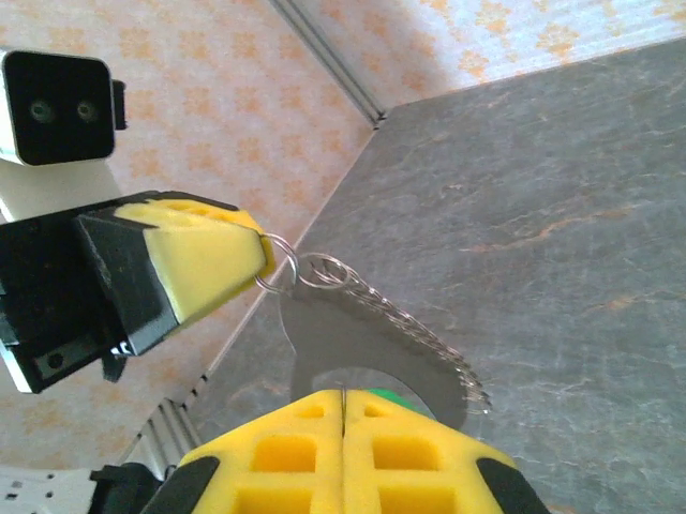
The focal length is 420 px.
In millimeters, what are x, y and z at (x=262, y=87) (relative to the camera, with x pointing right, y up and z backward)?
(-163, 318, -797)

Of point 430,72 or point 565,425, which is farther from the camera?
point 430,72

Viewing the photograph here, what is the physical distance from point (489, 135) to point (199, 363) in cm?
65.2

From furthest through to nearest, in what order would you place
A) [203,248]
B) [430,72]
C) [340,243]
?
[430,72]
[340,243]
[203,248]

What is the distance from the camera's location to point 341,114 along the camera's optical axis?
0.903 meters

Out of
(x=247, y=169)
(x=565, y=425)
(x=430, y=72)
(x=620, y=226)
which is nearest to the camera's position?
(x=565, y=425)

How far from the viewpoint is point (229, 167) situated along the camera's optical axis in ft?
2.578

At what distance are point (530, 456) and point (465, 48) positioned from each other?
59.4 cm

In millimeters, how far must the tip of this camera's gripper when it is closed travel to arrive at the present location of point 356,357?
76

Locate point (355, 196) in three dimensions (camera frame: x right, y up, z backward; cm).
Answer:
(1.4, 10.2, -75.0)

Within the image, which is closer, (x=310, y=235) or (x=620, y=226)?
(x=620, y=226)

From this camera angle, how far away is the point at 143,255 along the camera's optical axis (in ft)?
0.476

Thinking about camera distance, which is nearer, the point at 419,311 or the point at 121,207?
the point at 121,207

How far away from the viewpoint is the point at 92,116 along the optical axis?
165mm

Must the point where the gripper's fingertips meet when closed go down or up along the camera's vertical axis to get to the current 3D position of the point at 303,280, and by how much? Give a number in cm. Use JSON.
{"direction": "up", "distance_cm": 2.5}

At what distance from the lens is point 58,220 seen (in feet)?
0.524

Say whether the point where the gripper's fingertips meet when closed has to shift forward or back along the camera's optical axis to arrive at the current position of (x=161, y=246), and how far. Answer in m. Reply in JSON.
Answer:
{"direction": "forward", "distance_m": 0.049}

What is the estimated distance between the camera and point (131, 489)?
0.437 metres

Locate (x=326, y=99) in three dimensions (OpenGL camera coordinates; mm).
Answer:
(-44, 325, -878)

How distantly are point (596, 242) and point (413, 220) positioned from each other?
0.252 meters

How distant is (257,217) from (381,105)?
36.8cm

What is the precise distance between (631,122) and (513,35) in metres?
0.237

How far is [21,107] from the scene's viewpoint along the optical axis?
147mm

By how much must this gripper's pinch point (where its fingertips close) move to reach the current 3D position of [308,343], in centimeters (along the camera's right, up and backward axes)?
(-1.6, 0.0, -7.0)

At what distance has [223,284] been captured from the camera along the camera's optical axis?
148mm

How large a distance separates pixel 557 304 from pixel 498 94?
1.297 feet

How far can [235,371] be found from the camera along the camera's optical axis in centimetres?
67.4
